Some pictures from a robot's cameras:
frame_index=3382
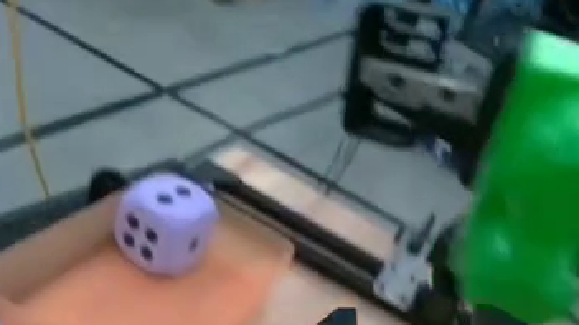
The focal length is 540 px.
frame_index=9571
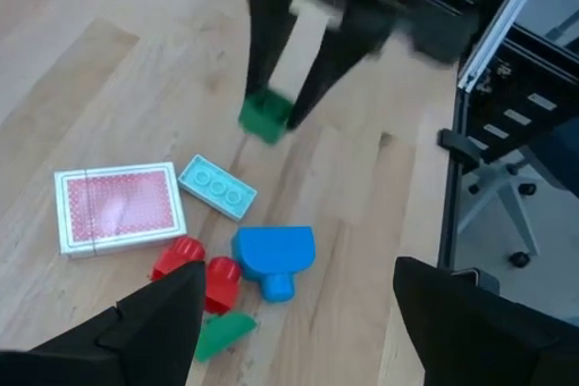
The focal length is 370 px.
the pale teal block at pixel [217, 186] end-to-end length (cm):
6.5
